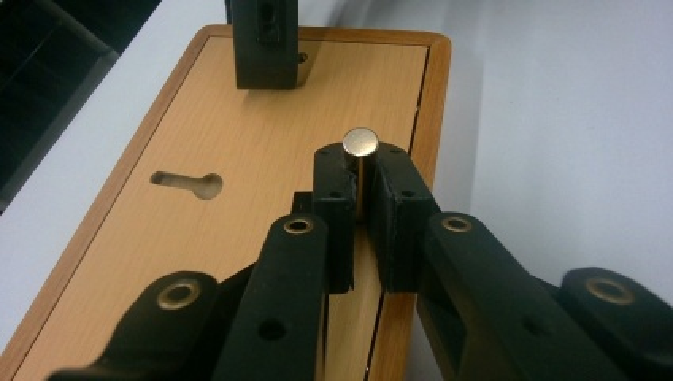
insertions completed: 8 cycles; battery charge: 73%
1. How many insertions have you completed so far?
I have completed 8 insertion cycles.
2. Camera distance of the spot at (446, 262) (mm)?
approximately 66 millimetres
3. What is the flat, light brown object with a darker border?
A wooden board
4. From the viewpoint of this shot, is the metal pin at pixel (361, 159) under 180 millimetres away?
yes
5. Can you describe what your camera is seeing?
Black gripper fingers hold a shiny metal pin above a wooden board with a keyhole-shaped slot, which rests on a pale surface.
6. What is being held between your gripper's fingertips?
A metal pin
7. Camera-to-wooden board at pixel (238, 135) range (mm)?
approximately 139 millimetres
